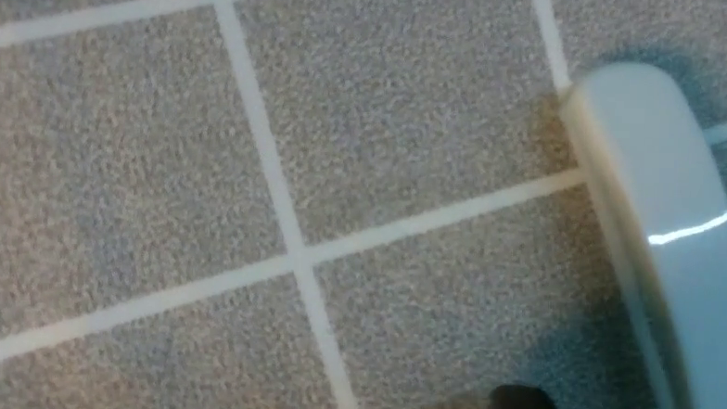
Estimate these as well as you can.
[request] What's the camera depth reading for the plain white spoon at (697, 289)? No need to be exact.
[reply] 11 cm.
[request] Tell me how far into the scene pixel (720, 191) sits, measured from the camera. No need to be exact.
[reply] 12 cm.
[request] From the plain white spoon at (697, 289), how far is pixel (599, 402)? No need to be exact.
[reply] 2 cm.
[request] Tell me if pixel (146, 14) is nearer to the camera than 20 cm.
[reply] Yes.
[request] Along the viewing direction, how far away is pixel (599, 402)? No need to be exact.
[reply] 12 cm.
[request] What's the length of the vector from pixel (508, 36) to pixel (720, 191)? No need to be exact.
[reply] 4 cm.
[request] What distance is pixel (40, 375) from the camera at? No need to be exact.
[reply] 10 cm.
